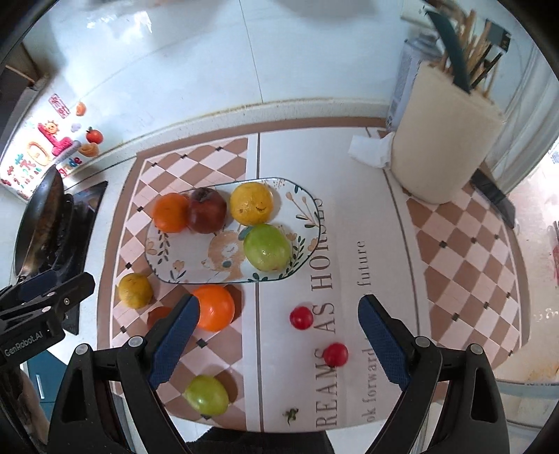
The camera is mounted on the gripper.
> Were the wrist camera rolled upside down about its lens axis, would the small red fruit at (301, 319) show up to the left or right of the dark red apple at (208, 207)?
left
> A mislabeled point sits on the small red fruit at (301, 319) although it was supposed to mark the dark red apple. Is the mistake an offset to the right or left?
right
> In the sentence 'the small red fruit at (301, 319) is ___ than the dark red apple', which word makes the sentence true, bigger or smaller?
smaller
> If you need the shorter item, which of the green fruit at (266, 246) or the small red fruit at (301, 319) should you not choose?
the green fruit
